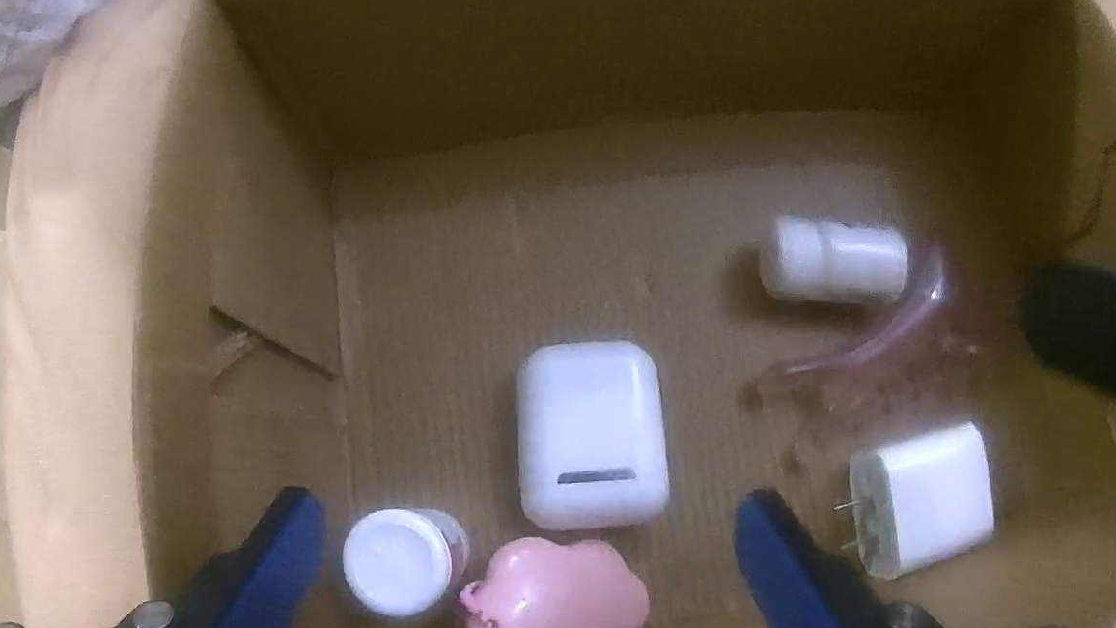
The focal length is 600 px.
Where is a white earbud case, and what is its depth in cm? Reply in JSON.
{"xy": [591, 434], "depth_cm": 16.3}
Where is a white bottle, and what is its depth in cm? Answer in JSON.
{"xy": [832, 258], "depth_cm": 16.9}
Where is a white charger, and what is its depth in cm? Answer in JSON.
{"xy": [924, 499], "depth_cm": 14.5}
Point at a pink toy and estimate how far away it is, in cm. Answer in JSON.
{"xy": [557, 603], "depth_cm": 14.9}
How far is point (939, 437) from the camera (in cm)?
15.1
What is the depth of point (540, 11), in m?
0.15
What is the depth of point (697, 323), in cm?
19.0
